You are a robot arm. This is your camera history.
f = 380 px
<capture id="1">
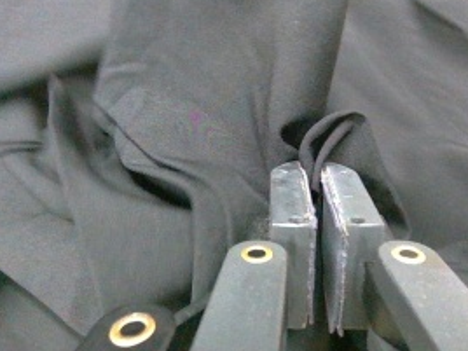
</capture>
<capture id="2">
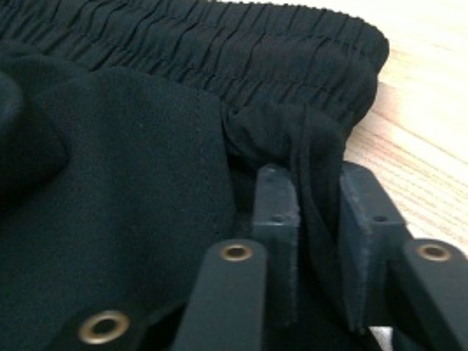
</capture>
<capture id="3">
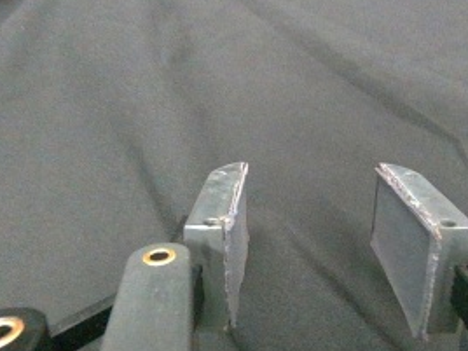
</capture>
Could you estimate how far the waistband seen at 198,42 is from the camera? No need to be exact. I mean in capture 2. 0.13 m
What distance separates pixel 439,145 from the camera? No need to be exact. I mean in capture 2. 0.12 m
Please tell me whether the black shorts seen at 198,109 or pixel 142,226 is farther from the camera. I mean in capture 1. The black shorts seen at 198,109
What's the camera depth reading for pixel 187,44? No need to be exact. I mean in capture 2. 0.13 m
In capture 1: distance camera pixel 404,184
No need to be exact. 0.14 m
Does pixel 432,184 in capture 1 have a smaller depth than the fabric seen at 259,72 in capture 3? Yep
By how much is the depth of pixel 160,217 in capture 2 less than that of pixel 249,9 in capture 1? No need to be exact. 0.06 m
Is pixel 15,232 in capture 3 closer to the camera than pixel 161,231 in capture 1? Nope
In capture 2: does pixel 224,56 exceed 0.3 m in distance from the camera Nope
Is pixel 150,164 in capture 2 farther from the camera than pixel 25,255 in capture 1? Nope
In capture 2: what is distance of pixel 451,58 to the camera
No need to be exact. 0.13 m
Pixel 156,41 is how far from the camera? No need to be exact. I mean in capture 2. 0.14 m
